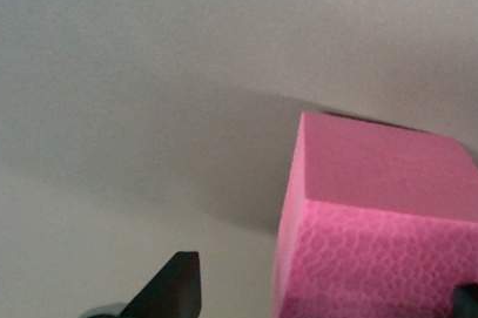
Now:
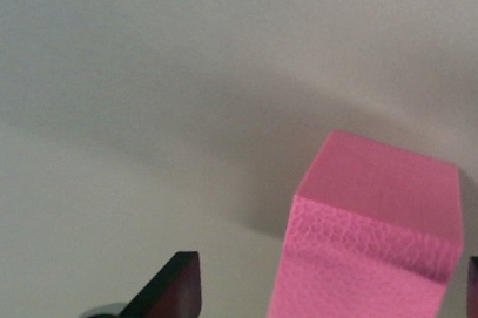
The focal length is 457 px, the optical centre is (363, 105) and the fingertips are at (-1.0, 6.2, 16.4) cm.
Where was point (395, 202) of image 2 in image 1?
[423, 189]
